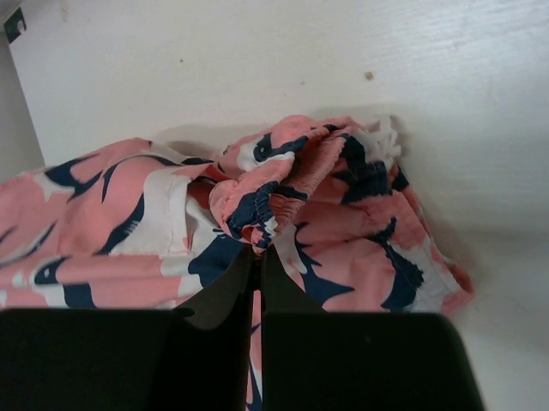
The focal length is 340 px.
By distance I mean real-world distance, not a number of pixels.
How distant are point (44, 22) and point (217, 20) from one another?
0.378 meters

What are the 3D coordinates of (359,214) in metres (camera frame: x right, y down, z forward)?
(0.058, 0.003, 0.228)

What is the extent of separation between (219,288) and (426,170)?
18.6 cm

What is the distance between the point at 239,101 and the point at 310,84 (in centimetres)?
7.7

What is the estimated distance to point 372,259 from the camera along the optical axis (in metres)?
0.222

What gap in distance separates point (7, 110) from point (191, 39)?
1.963ft

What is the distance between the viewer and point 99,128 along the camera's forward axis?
0.490m

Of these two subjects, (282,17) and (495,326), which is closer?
(495,326)

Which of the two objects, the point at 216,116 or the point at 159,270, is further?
the point at 216,116

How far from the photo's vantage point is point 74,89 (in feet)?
1.658

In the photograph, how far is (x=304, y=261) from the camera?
220 mm

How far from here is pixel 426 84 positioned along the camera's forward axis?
0.211m

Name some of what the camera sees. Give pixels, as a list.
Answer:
- gathered elastic waistband [274,201]

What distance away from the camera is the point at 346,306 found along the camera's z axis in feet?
0.708

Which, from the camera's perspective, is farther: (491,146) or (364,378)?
(491,146)

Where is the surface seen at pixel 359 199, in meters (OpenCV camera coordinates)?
(0.057, -0.007, 0.224)

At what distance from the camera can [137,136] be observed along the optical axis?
1.423ft

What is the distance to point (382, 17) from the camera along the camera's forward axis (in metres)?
0.215
